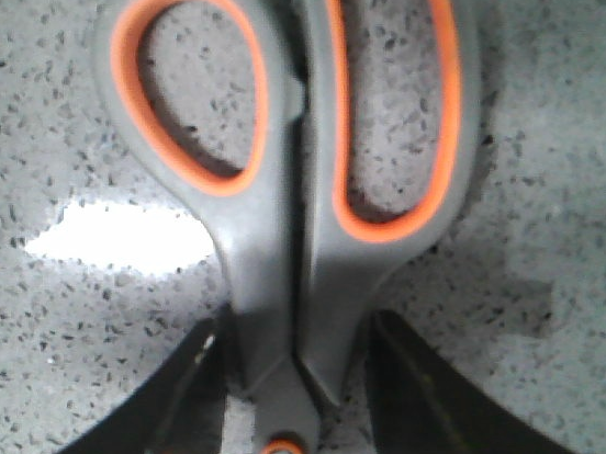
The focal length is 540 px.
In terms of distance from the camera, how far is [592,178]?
12.0 centimetres

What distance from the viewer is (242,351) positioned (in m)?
0.121

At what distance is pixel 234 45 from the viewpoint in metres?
0.115

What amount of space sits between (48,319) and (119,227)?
29 mm

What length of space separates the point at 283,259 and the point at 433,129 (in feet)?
0.140

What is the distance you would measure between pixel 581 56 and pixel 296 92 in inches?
2.43

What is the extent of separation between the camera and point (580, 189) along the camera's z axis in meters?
0.121

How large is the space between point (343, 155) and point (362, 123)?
1.0 cm

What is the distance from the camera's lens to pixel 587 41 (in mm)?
115

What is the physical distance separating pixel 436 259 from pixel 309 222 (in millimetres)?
32

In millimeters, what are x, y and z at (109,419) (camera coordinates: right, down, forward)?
(-28, 28, 79)

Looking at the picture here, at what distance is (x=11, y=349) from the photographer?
0.132 meters

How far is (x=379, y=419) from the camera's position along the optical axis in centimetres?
11.6

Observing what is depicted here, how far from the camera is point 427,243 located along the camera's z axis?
11.2cm

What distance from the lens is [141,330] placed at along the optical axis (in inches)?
5.11

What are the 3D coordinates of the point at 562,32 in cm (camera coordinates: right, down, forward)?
(5.5, -4.2, 11.5)

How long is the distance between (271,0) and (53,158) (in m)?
0.061

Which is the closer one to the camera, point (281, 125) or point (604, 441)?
point (281, 125)

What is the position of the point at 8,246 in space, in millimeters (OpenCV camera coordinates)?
(-69, 4, 127)
